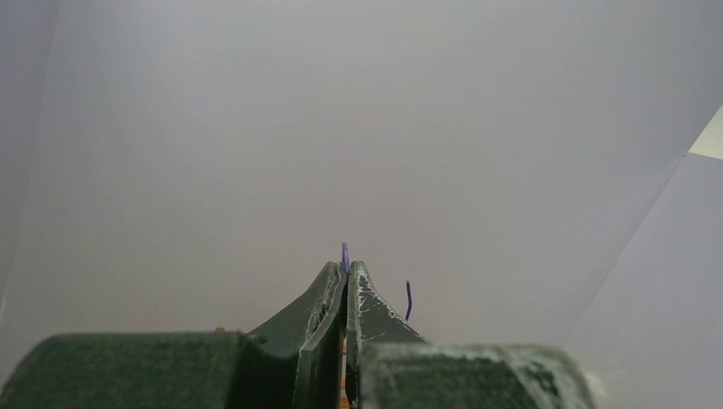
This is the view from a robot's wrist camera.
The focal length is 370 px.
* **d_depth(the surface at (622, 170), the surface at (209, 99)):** 21.6 cm
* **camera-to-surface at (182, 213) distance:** 63.0 cm
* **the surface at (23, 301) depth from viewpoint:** 63.0 cm
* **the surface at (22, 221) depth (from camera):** 58.6 cm
